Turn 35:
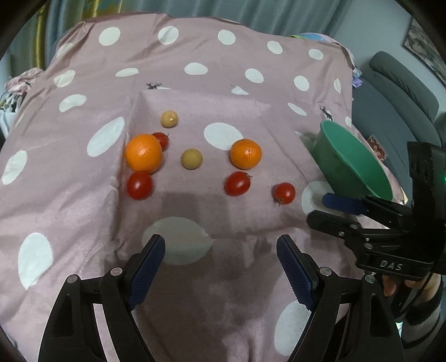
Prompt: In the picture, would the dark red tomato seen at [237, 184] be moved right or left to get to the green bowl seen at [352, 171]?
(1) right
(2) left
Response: (1) right

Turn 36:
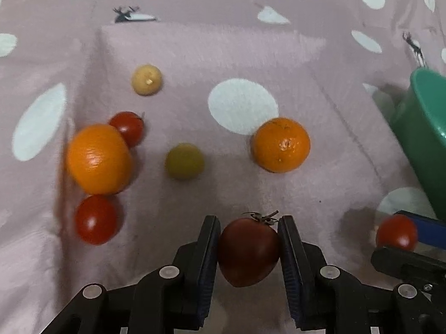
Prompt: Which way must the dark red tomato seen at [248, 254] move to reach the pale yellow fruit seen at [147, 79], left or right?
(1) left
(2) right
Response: (1) left

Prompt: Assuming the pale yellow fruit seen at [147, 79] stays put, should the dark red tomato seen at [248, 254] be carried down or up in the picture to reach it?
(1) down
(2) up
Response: (2) up

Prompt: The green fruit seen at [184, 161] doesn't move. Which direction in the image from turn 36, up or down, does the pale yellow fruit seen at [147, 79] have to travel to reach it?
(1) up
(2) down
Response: (2) down

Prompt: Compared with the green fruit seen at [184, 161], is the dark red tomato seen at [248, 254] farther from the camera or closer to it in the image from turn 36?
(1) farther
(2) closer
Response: (2) closer

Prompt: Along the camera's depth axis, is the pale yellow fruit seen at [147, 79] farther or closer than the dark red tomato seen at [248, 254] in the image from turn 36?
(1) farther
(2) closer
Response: (1) farther

